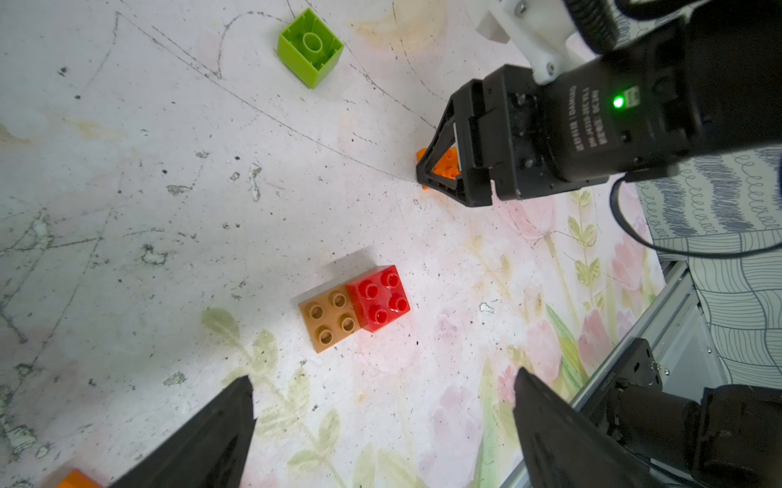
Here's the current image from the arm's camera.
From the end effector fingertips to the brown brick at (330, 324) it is nine centimetres.
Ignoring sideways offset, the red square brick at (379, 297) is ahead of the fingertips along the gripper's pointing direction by eight centimetres.
